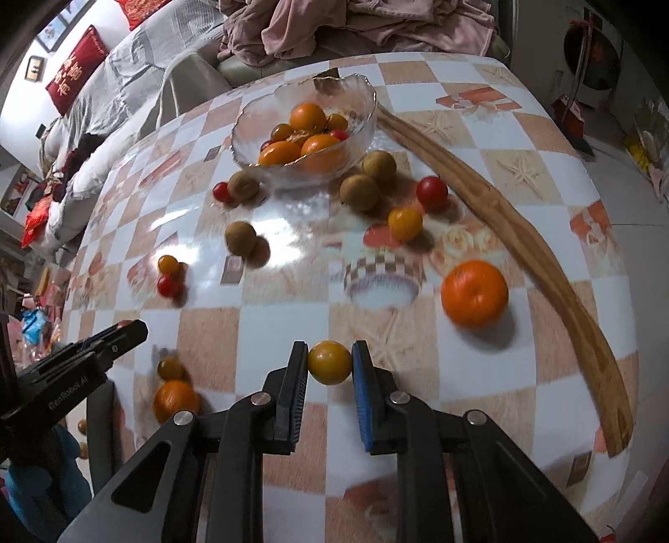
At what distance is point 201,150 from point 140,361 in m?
0.264

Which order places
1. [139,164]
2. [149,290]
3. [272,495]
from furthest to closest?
[139,164] > [149,290] > [272,495]

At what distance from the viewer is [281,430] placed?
63 millimetres

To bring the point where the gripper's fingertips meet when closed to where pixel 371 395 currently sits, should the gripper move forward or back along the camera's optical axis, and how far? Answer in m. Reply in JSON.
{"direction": "back", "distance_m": 0.054}

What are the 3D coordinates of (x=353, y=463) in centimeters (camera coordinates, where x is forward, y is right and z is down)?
(12.6, 1.5, 10.6)

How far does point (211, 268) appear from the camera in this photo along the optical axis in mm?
199

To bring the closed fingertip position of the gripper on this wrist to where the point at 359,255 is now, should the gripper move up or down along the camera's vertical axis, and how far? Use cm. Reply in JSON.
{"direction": "up", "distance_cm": 5.6}

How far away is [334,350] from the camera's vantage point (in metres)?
0.109

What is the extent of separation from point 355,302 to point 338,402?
6.2cm

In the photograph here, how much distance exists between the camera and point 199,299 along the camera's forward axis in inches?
7.58

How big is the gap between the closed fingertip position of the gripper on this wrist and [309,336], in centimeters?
3.3

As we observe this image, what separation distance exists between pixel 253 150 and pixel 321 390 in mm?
201

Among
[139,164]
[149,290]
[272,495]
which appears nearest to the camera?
[272,495]

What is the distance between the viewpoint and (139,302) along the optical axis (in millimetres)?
215

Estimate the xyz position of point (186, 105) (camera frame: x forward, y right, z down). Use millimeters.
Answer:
(660, -516, -655)

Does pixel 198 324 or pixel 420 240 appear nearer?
pixel 420 240

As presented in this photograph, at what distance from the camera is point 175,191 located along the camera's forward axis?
0.258 metres

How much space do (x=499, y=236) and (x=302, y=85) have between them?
21.6 centimetres

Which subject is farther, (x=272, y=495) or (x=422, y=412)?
(x=272, y=495)

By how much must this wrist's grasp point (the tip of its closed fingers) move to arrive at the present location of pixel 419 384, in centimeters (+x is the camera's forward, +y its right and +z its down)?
(0.4, 5.1, 2.1)

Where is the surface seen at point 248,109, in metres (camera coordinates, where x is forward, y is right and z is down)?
(0.190, -0.074, -0.163)

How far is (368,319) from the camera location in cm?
15.3

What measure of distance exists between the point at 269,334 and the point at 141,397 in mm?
157

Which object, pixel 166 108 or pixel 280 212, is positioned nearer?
pixel 280 212

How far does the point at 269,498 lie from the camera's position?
5.00 inches

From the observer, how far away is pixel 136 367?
191 millimetres

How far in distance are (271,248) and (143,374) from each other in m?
0.172
